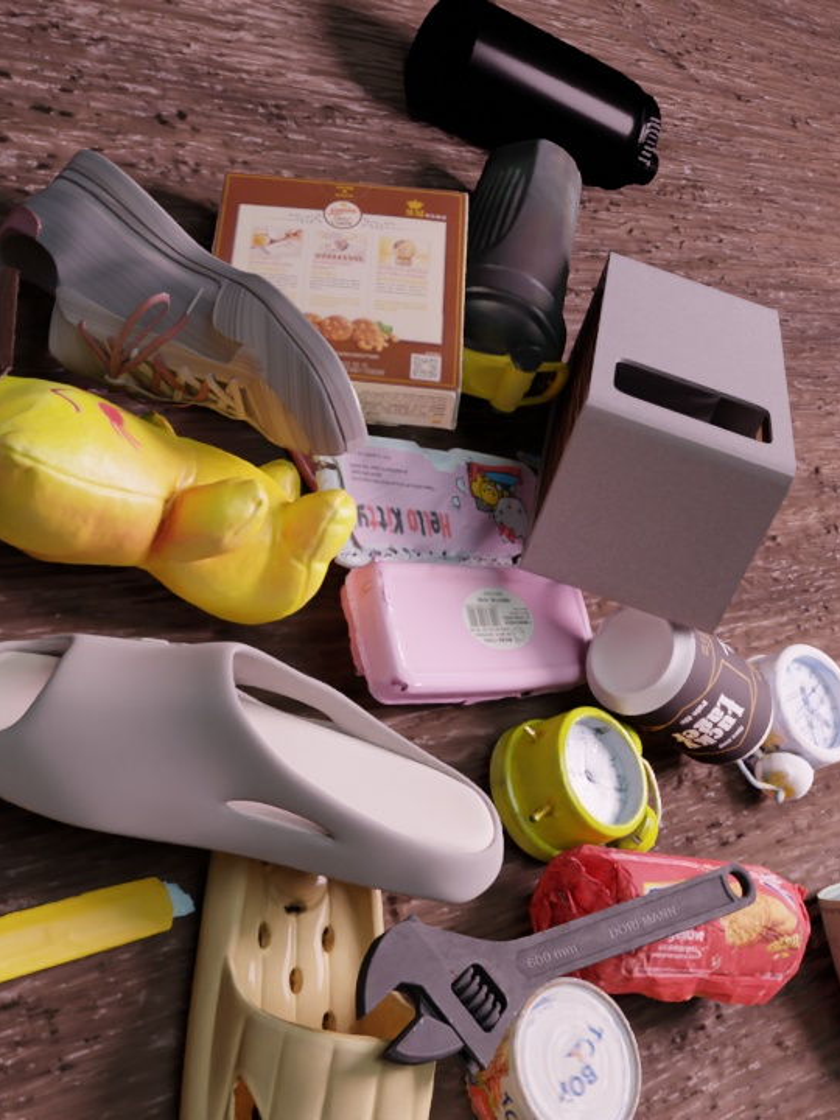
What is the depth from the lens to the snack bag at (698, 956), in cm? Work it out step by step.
Edges: (530, 912), (806, 944)
Real size across the view ≈ 15.5 cm
Size in pixels = √((806 - 530)² + (944 - 912)²) = 278 px
Focal length ≈ 1430 px
Distance = focal length × real size / size in pixels = 1430 × 15.5 / 278 = 79.7 cm
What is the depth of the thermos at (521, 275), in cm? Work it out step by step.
Edges: (530, 139), (507, 413)
Real size across the view ≈ 17.9 cm
Size in pixels = √((530 - 507)² + (413 - 139)²) = 275 px
Distance = focal length × real size / size in pixels = 1430 × 17.9 / 275 = 93.1 cm
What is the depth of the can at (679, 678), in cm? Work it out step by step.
Edges: (590, 643), (770, 728)
Real size across the view ≈ 12.0 cm
Size in pixels = √((770 - 590)² + (728 - 643)²) = 199 px
Distance = focal length × real size / size in pixels = 1430 × 12.0 / 199 = 86.2 cm
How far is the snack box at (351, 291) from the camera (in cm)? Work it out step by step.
Edges: (369, 184), (371, 424)
Real size across the view ≈ 13.6 cm
Size in pixels = √((371 - 369)² + (424 - 184)²) = 240 px
Distance = focal length × real size / size in pixels = 1430 × 13.6 / 240 = 81.0 cm
